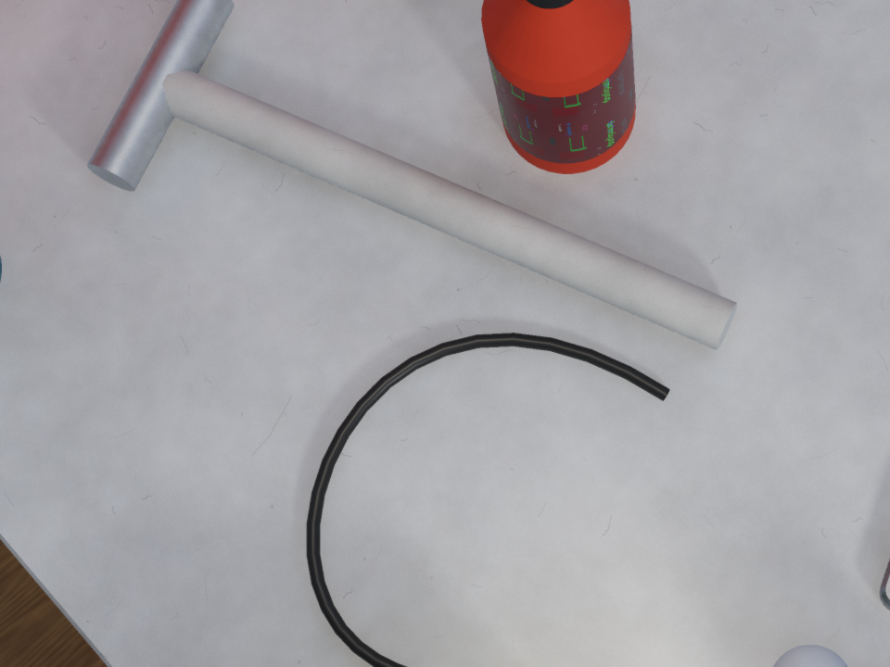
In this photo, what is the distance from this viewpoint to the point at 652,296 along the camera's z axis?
1.02 meters

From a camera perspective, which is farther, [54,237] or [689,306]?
[54,237]

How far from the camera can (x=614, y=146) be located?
1.05 meters

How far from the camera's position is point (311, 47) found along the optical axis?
109.8cm

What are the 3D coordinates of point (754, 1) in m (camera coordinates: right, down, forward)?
(0.156, -0.168, 1.079)

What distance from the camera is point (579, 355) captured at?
40.60 inches

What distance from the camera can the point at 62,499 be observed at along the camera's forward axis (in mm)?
1045

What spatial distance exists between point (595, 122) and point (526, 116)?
3.3cm

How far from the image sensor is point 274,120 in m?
1.06

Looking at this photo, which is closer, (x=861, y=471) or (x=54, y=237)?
(x=861, y=471)

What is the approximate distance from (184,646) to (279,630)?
0.153 ft

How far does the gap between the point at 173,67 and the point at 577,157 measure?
0.21 m

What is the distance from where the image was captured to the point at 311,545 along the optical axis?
1019mm

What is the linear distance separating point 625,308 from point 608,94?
10.7cm

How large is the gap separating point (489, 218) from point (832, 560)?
0.756 feet

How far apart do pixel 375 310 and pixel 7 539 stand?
212 millimetres

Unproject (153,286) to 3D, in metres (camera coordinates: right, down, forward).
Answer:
(-0.146, -0.023, 1.071)

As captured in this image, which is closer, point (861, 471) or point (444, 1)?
point (861, 471)

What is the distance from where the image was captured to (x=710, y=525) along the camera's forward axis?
3.306ft

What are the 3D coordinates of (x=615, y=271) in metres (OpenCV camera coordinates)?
(0.081, -0.029, 1.021)

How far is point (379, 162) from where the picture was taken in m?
1.05
